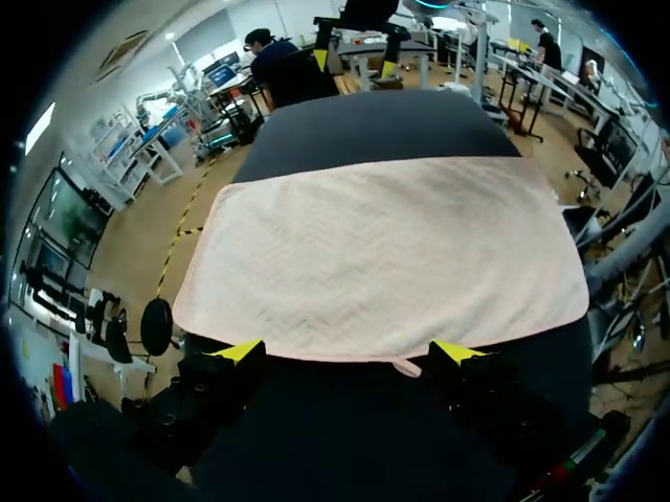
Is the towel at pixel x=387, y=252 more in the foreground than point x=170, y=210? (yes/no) yes
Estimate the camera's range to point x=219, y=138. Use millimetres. 1835 mm
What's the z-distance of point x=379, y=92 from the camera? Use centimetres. 54.9 cm
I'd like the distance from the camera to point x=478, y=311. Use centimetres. 23.3 cm
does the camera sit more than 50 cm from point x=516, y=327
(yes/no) no
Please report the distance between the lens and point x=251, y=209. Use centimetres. 38.0 cm
